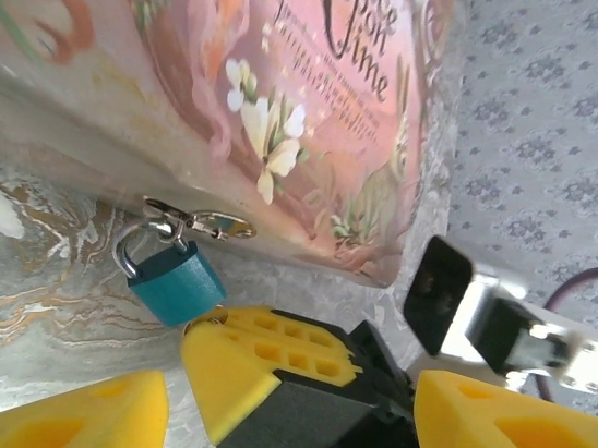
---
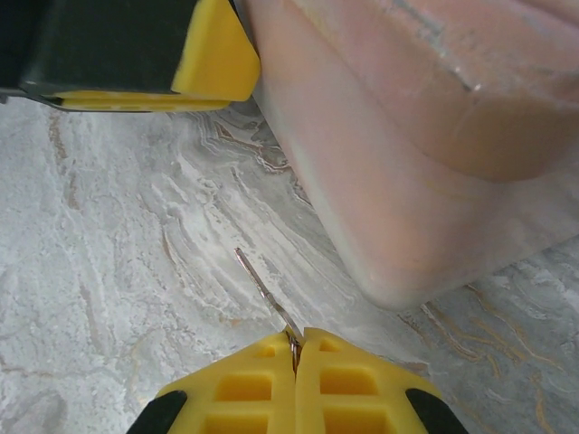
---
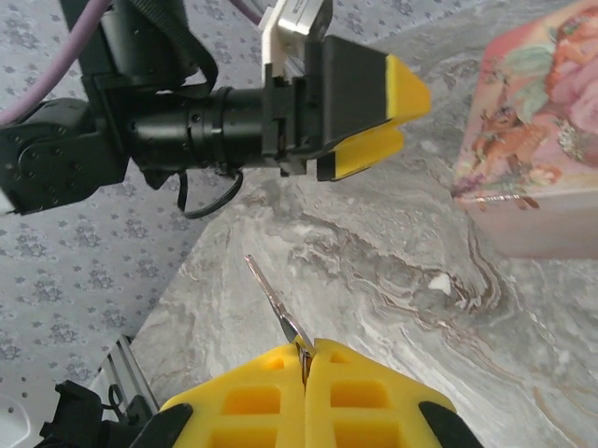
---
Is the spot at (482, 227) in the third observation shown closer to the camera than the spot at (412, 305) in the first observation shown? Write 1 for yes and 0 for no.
0

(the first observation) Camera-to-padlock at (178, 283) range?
Around 5.3 in

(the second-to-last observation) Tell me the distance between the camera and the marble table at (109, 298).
Around 7.8 in

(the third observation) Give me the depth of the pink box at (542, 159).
Around 8.8 in

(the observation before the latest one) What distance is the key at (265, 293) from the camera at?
Around 6.7 in

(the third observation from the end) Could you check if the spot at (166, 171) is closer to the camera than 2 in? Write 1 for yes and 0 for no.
0

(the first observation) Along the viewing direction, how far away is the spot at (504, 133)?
Around 25.6 in

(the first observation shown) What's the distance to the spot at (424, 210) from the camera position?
Around 20.4 in

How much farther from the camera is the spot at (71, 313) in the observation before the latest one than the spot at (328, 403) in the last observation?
5.4 in

